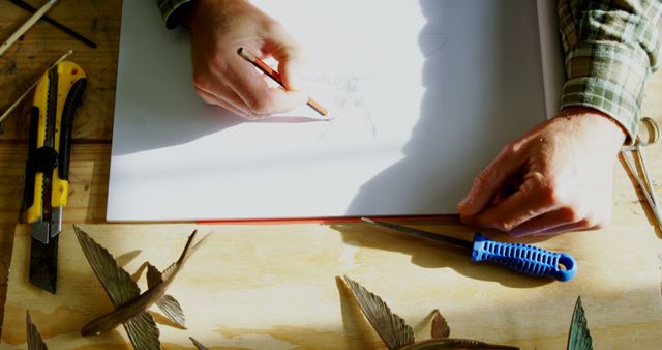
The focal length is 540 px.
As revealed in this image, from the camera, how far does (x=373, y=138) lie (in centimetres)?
68

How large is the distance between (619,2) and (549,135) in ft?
0.66

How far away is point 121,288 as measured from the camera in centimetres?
58

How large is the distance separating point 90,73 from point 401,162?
42 cm

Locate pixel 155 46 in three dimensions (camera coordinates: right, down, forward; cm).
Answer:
(-23, -17, 71)

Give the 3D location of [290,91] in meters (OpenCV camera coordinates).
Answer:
(-0.05, -0.10, 0.65)

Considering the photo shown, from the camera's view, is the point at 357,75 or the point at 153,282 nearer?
the point at 153,282

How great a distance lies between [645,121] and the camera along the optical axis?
71 centimetres

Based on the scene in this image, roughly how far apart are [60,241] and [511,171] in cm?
53

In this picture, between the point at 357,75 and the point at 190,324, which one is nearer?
the point at 190,324

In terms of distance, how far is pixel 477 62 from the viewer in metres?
0.72

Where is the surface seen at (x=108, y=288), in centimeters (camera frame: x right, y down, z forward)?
(-24, 12, 58)

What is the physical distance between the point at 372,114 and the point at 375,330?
0.27 metres

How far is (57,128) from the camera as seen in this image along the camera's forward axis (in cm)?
65

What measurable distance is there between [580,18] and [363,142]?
32 centimetres

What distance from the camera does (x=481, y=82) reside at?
2.35ft

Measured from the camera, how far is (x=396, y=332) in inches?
22.8

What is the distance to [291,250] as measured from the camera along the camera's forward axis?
629 mm

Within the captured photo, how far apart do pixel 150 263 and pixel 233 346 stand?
0.44 ft

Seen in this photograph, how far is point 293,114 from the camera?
2.25ft
